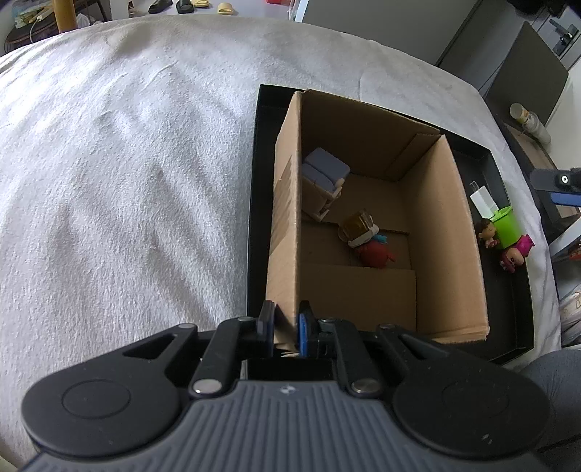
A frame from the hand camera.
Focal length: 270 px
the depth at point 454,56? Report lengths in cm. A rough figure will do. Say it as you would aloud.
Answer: one hundred twelve centimetres
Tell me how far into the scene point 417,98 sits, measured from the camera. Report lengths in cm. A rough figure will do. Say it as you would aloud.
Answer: forty-four centimetres
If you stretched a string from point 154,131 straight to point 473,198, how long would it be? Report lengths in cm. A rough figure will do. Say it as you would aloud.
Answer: forty-six centimetres
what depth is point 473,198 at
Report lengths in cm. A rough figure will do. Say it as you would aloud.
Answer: thirty-four centimetres
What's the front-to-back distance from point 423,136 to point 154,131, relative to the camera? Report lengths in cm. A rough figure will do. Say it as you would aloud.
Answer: six centimetres
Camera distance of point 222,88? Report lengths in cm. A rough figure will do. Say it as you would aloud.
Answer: thirty-three centimetres
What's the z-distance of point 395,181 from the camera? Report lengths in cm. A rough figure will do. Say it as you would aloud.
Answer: twenty-nine centimetres
